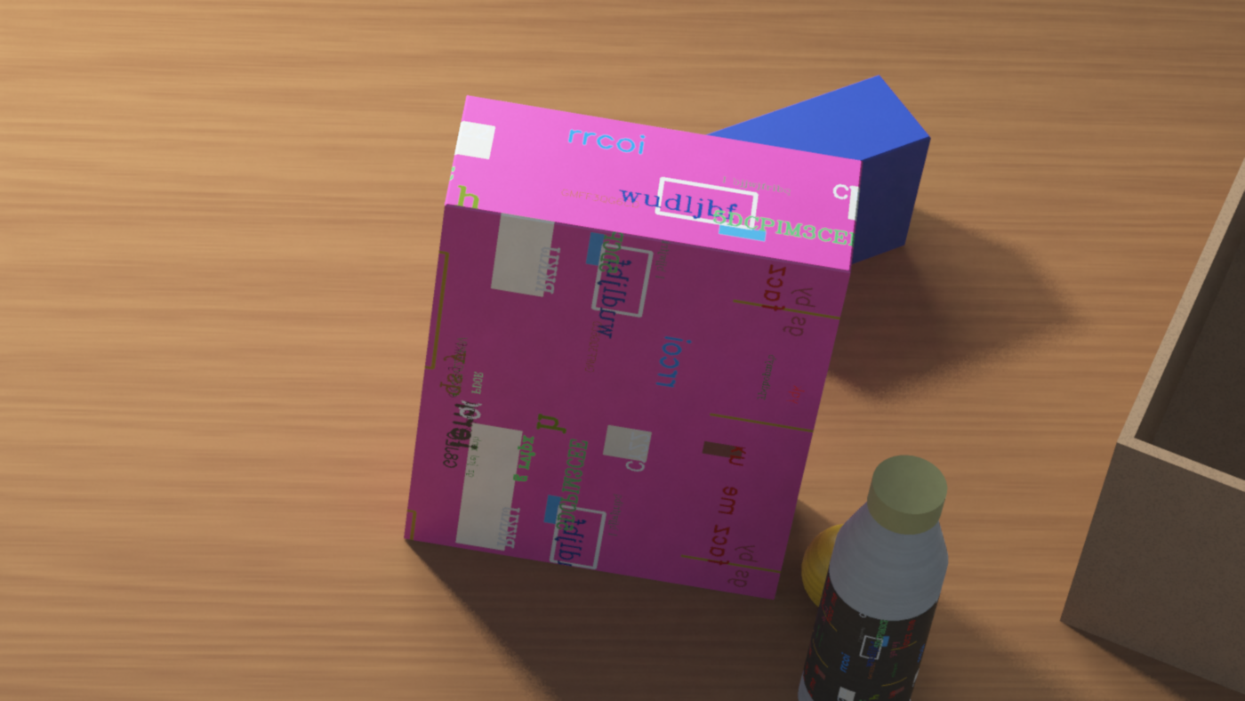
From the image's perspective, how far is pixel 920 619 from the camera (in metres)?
1.673

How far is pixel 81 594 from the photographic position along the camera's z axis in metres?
1.734

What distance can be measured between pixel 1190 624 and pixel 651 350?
270mm

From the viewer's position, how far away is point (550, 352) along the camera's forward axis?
5.491ft

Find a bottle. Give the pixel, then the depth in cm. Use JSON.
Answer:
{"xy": [880, 589], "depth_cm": 165.4}

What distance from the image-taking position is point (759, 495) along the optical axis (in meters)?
1.724

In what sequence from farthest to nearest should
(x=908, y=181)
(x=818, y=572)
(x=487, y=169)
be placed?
(x=908, y=181), (x=818, y=572), (x=487, y=169)

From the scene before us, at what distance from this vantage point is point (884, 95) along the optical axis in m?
1.880

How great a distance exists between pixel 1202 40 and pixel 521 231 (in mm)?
534

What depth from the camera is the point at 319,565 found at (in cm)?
175.9

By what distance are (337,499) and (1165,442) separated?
0.372 metres

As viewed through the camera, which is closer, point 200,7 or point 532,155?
point 532,155

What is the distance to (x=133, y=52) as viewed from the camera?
1945mm

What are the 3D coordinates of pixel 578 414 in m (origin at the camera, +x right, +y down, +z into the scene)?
(-0.018, 0.026, 1.700)

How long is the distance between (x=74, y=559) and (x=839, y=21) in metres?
0.495

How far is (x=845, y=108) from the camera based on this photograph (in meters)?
1.872

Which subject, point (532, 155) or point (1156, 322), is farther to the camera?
point (1156, 322)

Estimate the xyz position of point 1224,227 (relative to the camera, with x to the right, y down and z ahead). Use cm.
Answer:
(25.8, -5.3, 178.4)
